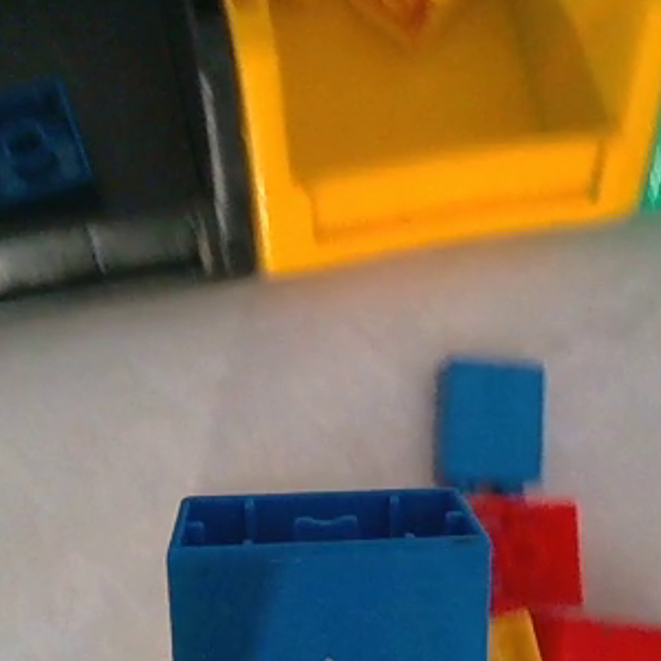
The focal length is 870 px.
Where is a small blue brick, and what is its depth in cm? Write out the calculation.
Location: (488, 399)
Endpoints: (488, 489), (493, 359)
Apparent size = √((493 - 488)² + (489 - 359)²) = 130 px
Real size ≈ 4.1 cm
Distance from the camera = focal length × real size / apparent size = 870 × 4.1 / 130 = 27.4 cm
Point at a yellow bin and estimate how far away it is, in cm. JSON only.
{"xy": [576, 87], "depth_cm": 27.6}
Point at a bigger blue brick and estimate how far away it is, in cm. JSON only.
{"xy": [327, 611], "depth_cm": 8.2}
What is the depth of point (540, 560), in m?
0.259
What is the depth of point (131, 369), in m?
0.275
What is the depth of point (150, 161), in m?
0.282
